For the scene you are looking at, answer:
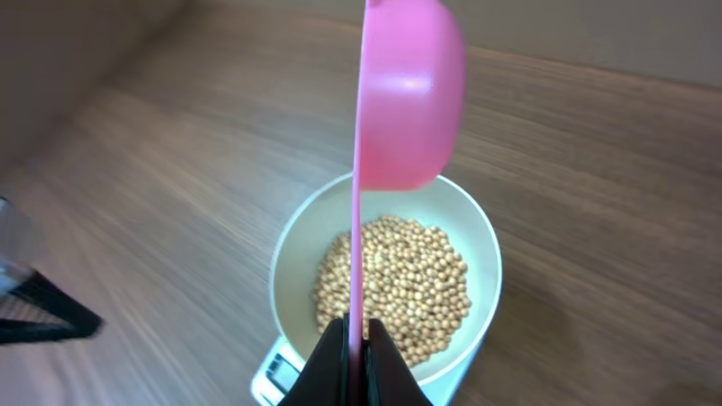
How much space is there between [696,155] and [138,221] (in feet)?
2.130

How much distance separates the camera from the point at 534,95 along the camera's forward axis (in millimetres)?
419

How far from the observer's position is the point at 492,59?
18.34 inches

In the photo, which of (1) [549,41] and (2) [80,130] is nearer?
(1) [549,41]

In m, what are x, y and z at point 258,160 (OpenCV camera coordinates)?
(-0.134, -0.057, 0.498)

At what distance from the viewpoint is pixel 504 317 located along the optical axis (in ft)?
1.032

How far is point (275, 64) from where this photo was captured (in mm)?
599

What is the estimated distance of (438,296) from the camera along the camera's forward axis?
289 mm

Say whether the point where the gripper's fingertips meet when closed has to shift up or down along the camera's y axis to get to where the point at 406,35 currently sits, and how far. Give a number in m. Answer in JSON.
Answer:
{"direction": "up", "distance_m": 0.088}

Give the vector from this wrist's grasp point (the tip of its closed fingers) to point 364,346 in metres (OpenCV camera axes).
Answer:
(0.002, -0.003, -0.015)

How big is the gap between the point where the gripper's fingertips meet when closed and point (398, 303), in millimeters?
199

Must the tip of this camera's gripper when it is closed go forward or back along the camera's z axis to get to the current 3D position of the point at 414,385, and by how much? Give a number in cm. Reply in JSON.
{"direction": "back", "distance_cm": 3.3}

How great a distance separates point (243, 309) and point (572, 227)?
1.113ft

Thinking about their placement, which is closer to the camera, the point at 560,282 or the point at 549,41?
the point at 560,282

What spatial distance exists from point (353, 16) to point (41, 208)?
60.1 centimetres

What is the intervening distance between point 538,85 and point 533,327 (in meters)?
0.278

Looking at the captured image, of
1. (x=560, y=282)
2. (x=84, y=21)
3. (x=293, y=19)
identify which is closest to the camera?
(x=560, y=282)

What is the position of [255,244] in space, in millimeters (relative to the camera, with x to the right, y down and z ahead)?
(-120, 49, 431)

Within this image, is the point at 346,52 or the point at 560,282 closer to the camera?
the point at 560,282

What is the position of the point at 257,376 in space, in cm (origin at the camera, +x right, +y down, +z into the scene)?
(-9.2, 16.1, 33.6)

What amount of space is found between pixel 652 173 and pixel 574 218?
8.4 cm

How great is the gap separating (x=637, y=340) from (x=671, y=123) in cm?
21.9

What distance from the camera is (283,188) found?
46.1cm

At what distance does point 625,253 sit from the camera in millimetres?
311

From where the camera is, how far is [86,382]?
0.407m

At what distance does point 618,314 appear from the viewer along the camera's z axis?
0.955 feet

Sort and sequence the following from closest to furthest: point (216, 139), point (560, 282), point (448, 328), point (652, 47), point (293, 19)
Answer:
point (448, 328), point (560, 282), point (652, 47), point (216, 139), point (293, 19)
